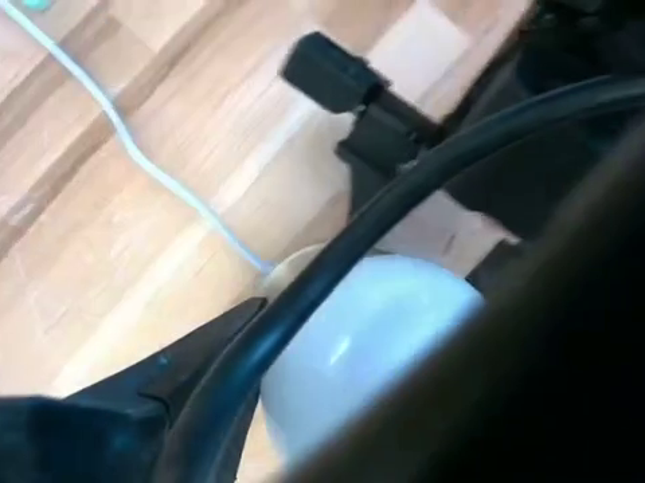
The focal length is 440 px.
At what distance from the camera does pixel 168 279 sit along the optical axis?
0.24 meters

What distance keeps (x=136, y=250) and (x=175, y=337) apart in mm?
52

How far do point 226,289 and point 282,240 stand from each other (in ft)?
0.13

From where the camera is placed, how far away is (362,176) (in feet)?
0.58

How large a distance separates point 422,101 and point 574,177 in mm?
167

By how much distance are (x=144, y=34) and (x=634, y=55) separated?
24.1cm

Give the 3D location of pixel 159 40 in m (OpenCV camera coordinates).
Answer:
(-0.094, -0.115, 0.252)

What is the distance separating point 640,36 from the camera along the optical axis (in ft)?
0.39

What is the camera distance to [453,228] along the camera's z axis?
24.5cm

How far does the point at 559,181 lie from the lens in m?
0.11

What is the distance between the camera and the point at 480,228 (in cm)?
24.5

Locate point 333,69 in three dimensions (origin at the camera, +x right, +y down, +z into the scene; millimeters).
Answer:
(4, -65, 164)

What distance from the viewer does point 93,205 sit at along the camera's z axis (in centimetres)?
23.9

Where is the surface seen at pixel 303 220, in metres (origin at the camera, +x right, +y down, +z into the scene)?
(-0.011, -0.012, 0.245)

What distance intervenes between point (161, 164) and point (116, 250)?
0.05 meters

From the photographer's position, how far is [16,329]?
229 mm

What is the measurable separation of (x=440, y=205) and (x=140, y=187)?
6.59 inches

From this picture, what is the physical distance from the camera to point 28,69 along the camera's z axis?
0.25 metres
